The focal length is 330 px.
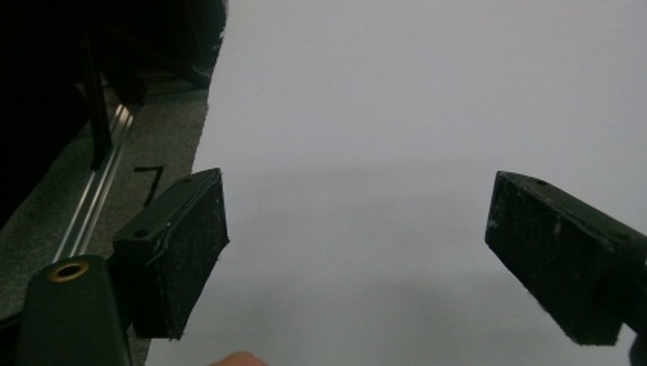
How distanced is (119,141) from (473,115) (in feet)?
4.544

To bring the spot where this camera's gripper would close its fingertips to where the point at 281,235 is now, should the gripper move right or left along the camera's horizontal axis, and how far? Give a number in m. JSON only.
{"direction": "left", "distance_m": 0.029}

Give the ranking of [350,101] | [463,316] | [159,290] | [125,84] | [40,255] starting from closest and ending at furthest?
[159,290]
[463,316]
[350,101]
[40,255]
[125,84]

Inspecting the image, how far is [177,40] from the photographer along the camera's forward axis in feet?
4.118

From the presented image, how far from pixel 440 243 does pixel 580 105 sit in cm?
12.5

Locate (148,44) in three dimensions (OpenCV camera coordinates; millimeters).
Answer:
(-661, -523, 1243)

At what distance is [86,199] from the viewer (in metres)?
1.088

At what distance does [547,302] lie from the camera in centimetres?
8.1

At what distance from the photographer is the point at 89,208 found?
106.5cm

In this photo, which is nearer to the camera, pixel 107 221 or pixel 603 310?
pixel 603 310

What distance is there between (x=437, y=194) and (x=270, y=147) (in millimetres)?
92

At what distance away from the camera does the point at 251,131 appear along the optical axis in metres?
0.195

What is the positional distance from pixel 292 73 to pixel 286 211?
0.357ft

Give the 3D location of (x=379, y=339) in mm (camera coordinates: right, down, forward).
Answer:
(21, 58, 123)

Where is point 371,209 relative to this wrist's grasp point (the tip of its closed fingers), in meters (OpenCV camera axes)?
(0.013, 0.005, 0.044)

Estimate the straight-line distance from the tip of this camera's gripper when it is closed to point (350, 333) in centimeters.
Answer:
5.1

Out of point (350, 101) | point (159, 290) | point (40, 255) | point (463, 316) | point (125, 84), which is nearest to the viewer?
point (159, 290)

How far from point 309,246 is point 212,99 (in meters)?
0.124

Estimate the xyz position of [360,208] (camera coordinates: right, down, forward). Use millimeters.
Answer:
(18, 12, 158)

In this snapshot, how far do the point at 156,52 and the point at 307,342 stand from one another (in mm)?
1302

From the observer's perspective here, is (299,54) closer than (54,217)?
Yes

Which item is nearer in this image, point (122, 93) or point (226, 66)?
point (226, 66)

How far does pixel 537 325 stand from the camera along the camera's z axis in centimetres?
11.5

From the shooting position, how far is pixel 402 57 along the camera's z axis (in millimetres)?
227

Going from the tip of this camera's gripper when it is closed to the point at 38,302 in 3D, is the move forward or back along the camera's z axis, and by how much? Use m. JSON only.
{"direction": "back", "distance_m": 0.056}

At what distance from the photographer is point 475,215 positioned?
0.497 ft

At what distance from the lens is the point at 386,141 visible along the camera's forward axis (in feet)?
0.598
